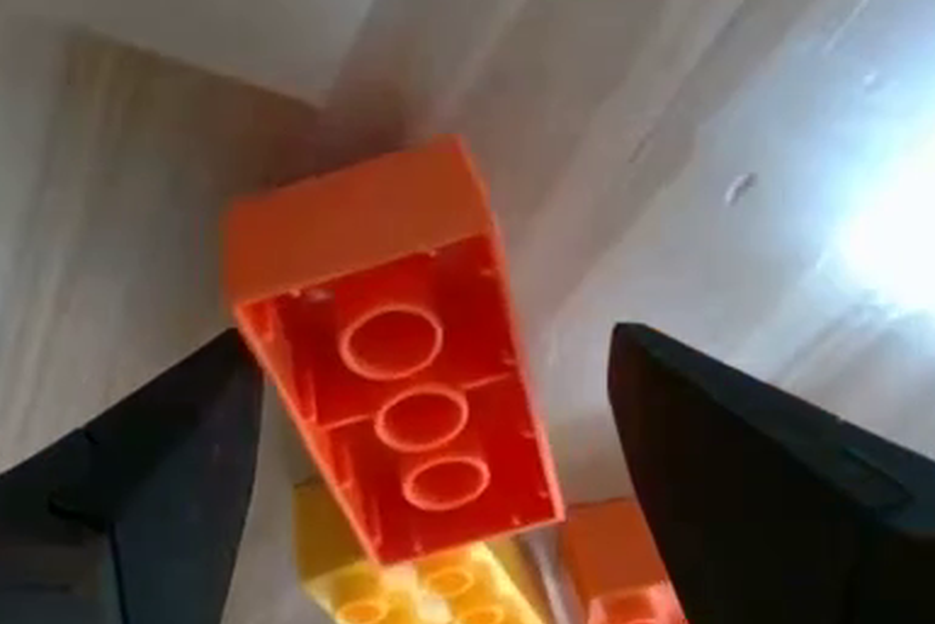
The red-orange block is approximately 1.2 inches in width.
The camera sees the yellow brick at a depth of 5.6 inches.
The distance of the yellow brick @ (416, 598) from the red-orange block @ (392, 379) is about 2.6 inches.
